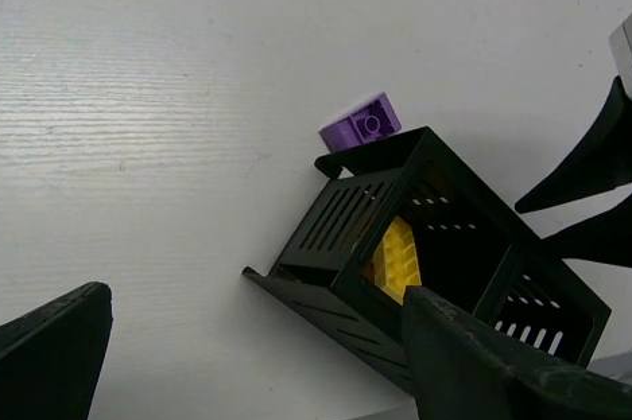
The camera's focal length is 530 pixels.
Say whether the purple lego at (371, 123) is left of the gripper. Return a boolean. false
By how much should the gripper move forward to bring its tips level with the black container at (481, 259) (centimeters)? 11.4
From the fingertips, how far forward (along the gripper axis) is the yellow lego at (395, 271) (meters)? 0.102
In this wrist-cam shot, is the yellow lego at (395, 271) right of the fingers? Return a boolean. true
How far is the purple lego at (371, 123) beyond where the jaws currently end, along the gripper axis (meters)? 0.246
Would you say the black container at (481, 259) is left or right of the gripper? right
